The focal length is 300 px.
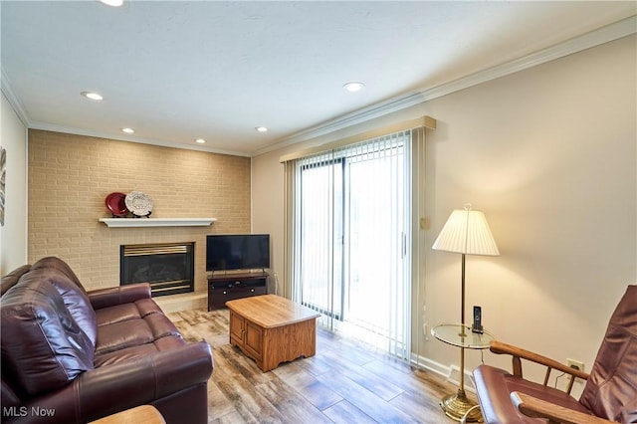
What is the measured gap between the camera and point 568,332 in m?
1.94

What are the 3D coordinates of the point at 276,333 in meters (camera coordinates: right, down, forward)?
(-0.38, 1.10, 2.75)

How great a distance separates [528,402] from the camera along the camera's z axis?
1.29m

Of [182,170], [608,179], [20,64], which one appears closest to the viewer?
[608,179]

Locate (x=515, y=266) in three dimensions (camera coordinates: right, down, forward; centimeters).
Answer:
(141, 39, 219)

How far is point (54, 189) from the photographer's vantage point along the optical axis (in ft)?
12.6

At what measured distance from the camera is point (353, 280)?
341cm

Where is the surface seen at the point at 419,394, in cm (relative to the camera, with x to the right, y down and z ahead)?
(77, 139, 233)

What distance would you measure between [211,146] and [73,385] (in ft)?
13.6

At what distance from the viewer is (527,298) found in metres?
2.12

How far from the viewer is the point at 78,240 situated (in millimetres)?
4004

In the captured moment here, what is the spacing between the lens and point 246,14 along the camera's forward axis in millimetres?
1701

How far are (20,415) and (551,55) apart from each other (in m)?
3.37

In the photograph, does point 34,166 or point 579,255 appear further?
point 34,166

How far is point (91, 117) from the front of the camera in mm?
3533

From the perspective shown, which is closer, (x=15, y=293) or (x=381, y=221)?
(x=15, y=293)

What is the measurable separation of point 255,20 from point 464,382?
2.93 m

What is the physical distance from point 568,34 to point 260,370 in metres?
3.35

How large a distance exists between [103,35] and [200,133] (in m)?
2.36

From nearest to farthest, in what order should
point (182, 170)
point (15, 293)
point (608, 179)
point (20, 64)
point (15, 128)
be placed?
1. point (15, 293)
2. point (608, 179)
3. point (20, 64)
4. point (15, 128)
5. point (182, 170)

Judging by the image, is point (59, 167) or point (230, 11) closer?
point (230, 11)

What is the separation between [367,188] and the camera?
3209 mm

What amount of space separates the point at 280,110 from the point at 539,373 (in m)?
3.15
